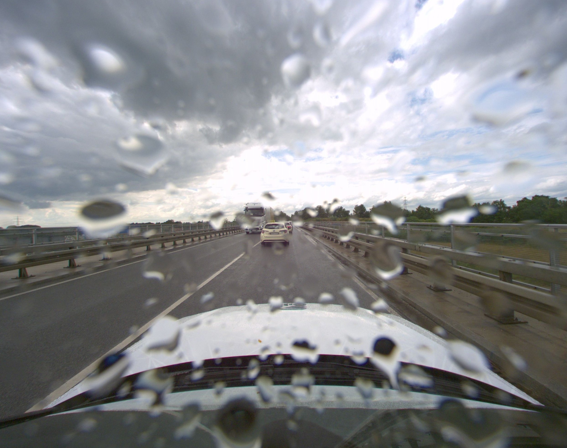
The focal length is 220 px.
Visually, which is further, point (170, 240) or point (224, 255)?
point (170, 240)

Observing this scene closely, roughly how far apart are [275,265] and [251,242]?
8.23m

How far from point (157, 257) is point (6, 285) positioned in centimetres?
448

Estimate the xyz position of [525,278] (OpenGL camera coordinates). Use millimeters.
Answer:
(32464, -7164, -29668)

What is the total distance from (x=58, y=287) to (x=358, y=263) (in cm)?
799

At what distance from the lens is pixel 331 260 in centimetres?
836

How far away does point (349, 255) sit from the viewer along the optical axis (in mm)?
8801

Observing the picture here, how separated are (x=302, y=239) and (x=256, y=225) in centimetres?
1260

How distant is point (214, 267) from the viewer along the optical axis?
7.22 meters

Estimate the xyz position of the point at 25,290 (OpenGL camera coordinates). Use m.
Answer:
(-6.01, -1.52, -5.25)

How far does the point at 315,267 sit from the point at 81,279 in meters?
6.61

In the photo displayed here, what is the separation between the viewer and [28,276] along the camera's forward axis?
6127 millimetres

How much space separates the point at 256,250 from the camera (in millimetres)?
11268

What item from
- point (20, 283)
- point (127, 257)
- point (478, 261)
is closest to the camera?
point (478, 261)

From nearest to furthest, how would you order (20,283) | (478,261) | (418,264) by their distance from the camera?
(478,261)
(418,264)
(20,283)

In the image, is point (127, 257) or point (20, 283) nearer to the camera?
point (20, 283)

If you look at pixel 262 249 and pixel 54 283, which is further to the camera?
pixel 262 249

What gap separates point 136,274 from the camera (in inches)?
266

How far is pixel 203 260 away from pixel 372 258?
6294 millimetres

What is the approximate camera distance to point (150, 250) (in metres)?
11.4

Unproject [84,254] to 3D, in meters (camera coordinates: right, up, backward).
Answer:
(-6.72, -1.02, -7.57)

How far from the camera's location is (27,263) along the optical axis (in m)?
5.91

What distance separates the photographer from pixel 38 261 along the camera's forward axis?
618 centimetres
